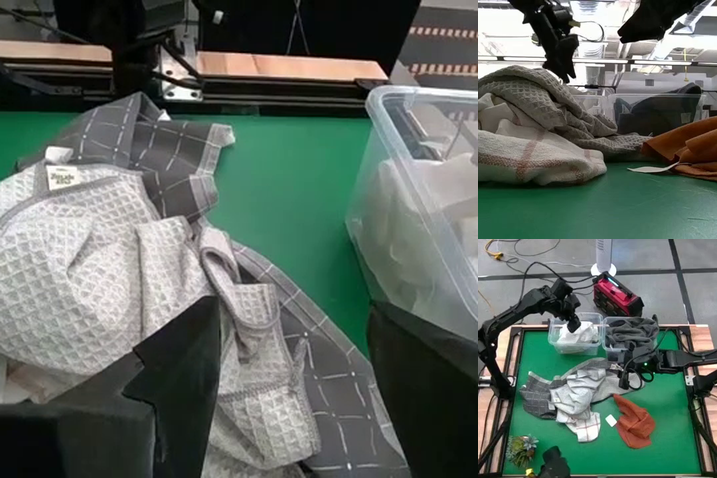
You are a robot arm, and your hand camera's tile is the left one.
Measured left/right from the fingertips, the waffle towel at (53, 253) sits 5.1 inches to the left.
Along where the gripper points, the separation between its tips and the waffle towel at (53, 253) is 5.4 inches.
